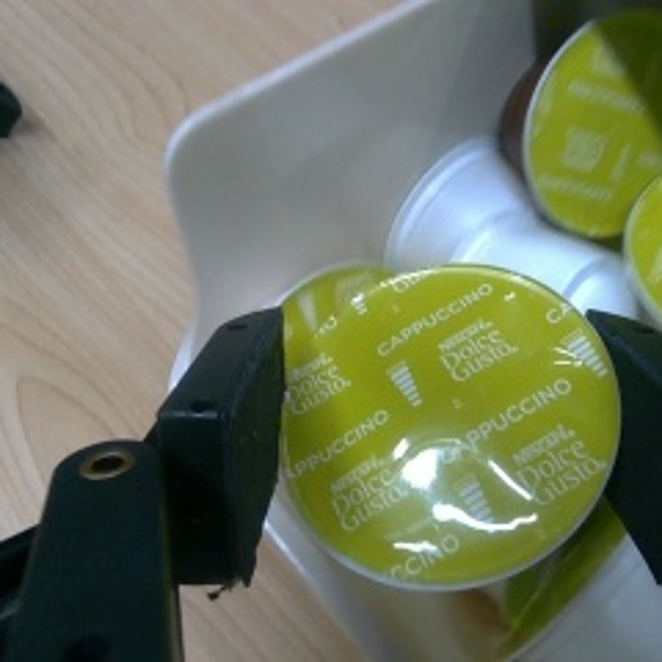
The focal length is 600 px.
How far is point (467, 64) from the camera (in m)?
0.146
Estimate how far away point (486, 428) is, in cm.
8.0
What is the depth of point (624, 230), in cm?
14.9
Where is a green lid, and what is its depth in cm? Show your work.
Location: (450, 412)
Edges: (284, 419), (617, 436)
Apparent span = sqrt((617 - 284)**2 + (436 - 419)**2) = 333 px
Real span ~ 4.6 cm
Depth = focal length * real span / apparent span = 600 * 4.6 / 333 = 8.3 cm
